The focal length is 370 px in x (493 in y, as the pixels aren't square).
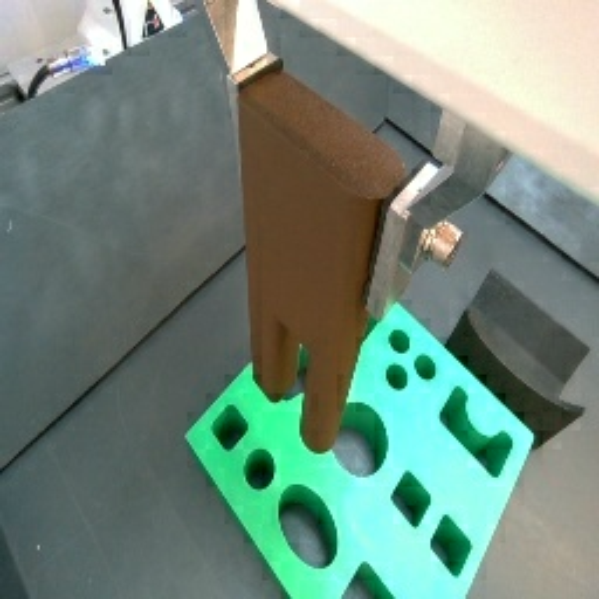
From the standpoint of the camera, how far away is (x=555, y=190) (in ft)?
1.846

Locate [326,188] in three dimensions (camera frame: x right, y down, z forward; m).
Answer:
(0.011, -0.028, 0.121)

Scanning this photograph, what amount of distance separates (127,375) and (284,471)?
0.200 metres

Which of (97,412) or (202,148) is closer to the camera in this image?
(97,412)

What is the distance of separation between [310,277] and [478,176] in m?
0.071

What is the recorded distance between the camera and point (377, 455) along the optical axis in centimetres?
35.9

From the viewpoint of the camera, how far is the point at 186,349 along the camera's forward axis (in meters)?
0.417

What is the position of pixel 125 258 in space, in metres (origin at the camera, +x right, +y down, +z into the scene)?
(-0.184, -0.036, 0.402)

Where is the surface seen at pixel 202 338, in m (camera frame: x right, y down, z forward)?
(-0.104, 0.031, 0.425)

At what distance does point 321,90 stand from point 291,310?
1.483ft

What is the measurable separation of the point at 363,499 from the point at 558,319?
33.0cm

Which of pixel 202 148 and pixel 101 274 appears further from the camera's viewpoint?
pixel 202 148

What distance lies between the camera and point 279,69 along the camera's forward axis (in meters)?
0.145

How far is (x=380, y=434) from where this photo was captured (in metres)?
0.349

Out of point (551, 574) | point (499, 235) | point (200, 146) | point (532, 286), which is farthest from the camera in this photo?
point (499, 235)

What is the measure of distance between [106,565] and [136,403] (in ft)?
0.376

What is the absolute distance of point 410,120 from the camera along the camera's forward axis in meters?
0.649

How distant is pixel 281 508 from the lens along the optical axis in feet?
1.117

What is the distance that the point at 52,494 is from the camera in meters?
0.343

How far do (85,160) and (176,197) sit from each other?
0.318ft

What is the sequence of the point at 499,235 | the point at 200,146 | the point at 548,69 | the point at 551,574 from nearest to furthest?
1. the point at 548,69
2. the point at 551,574
3. the point at 200,146
4. the point at 499,235

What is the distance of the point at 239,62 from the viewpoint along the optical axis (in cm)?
13.9

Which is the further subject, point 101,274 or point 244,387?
point 101,274
